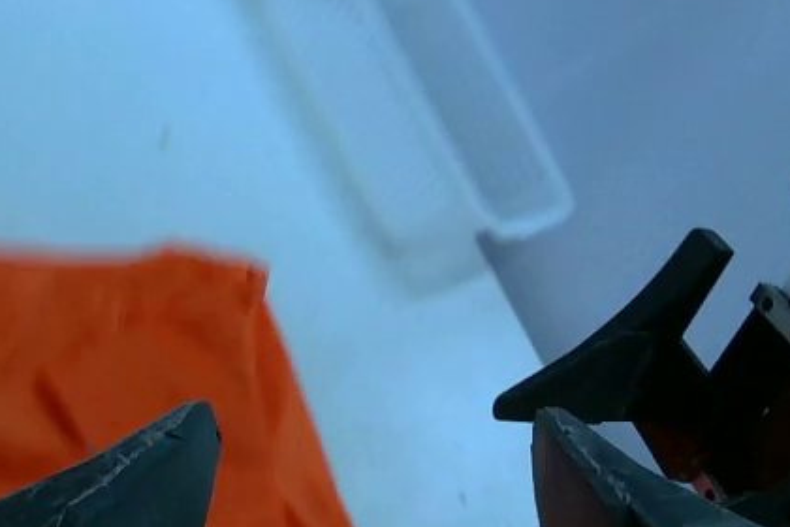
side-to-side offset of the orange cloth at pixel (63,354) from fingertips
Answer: 16 centimetres to the left
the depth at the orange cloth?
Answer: 35 centimetres
